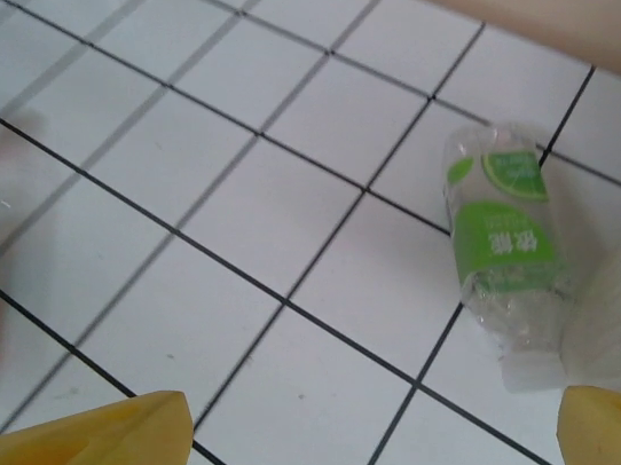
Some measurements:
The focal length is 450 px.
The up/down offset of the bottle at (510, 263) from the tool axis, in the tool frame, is 4.7 centimetres down.
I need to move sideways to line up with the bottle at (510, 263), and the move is 7.8 centimetres right.
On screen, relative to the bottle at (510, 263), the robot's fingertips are lower.
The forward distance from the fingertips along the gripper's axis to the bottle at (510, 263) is 15.0 centimetres.
